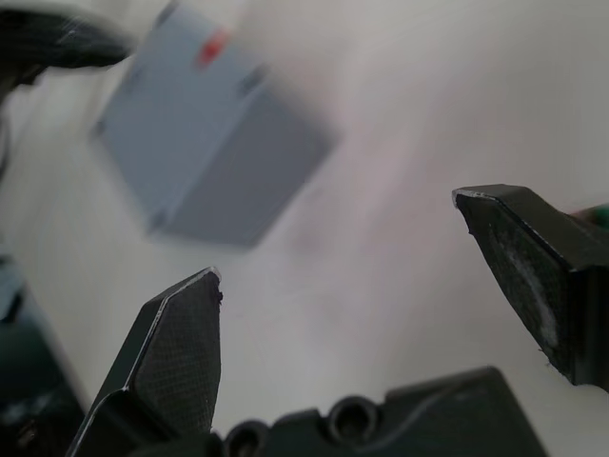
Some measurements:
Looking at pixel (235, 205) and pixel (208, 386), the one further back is pixel (235, 205).
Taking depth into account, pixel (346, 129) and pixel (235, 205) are 0.064 m apart.
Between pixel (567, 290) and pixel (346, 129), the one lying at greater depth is pixel (346, 129).
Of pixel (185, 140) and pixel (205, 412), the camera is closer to pixel (205, 412).
